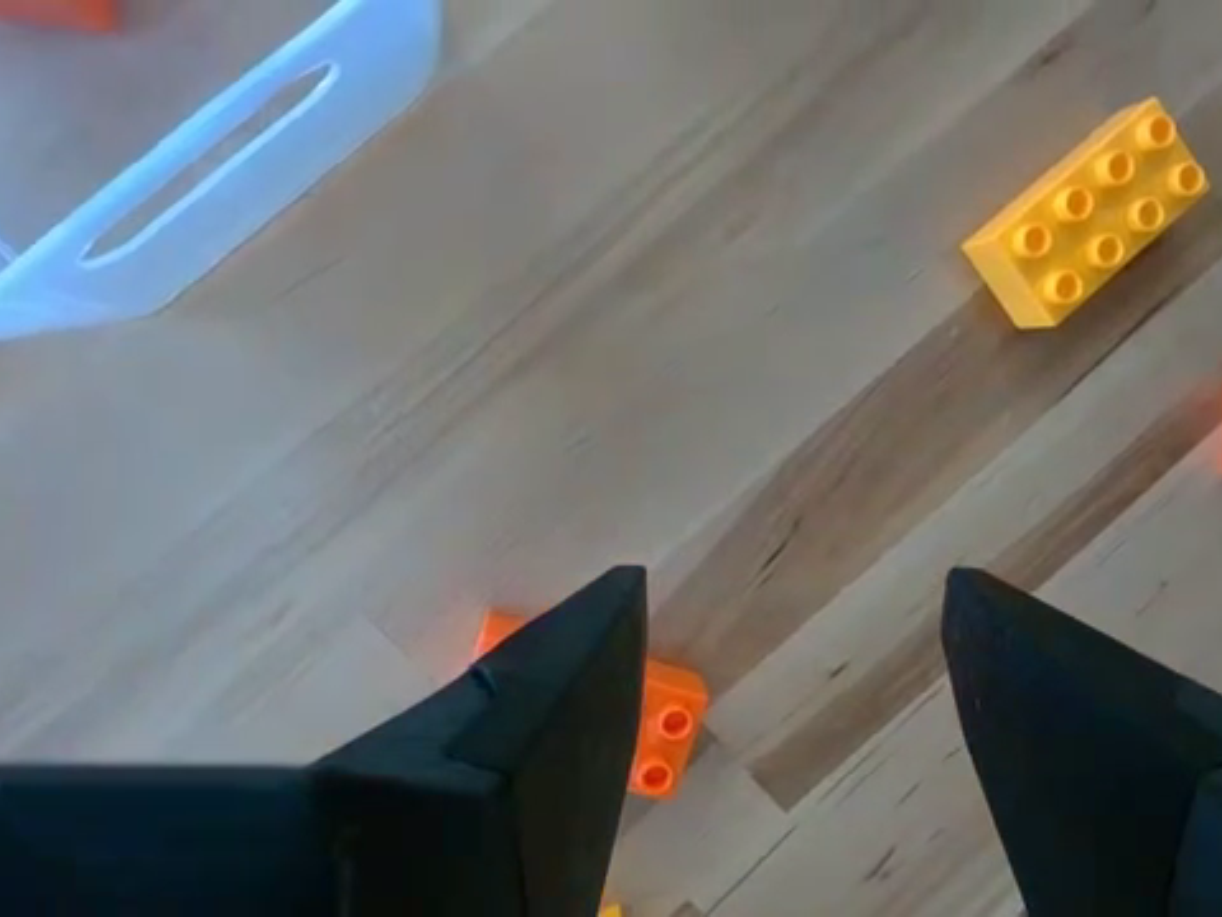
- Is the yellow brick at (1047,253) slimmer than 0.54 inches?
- nope
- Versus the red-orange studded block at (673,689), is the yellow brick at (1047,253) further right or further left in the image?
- right
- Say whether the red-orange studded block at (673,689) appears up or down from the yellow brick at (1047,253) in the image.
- down
